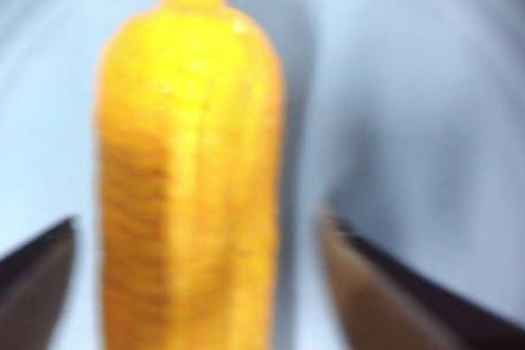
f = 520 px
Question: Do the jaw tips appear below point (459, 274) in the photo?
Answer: No.

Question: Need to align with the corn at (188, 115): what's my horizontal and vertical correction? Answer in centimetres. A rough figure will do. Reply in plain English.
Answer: Needs 0 cm left and 4 cm up to point at the corn.

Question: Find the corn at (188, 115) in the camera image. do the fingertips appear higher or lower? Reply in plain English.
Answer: In the camera image, the fingertips appear lower than the corn at (188, 115).

